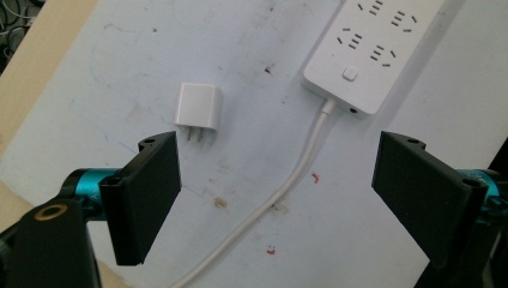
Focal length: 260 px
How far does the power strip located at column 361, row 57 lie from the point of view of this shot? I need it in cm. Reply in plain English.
By my estimate, the power strip located at column 361, row 57 is 26.9 cm from the camera.

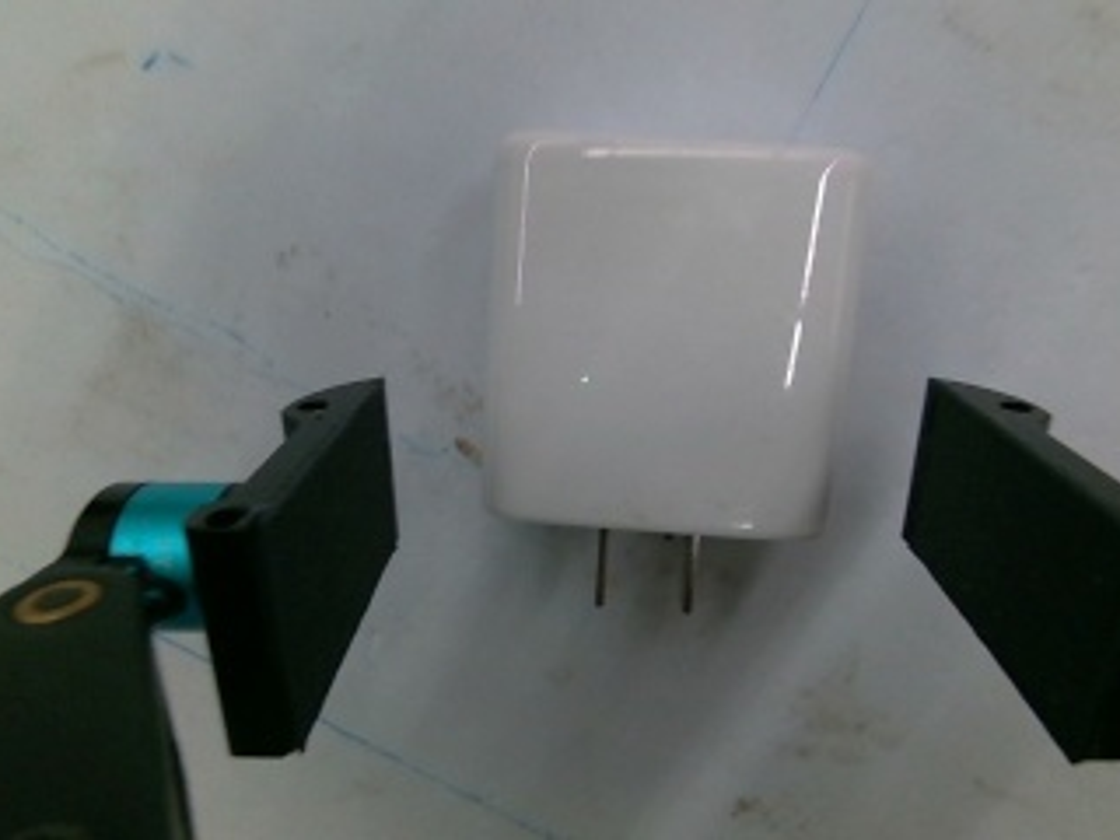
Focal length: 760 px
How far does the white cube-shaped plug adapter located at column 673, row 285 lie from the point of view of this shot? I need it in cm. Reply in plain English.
By my estimate, the white cube-shaped plug adapter located at column 673, row 285 is 9.6 cm from the camera.

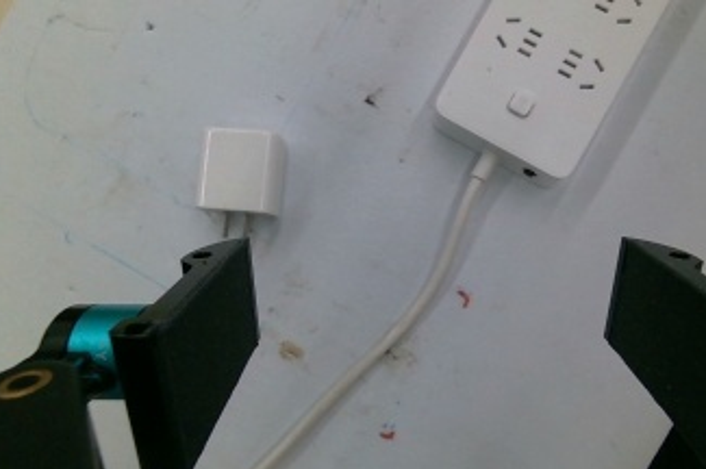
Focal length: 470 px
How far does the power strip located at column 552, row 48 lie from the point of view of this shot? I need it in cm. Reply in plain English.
By my estimate, the power strip located at column 552, row 48 is 26.2 cm from the camera.

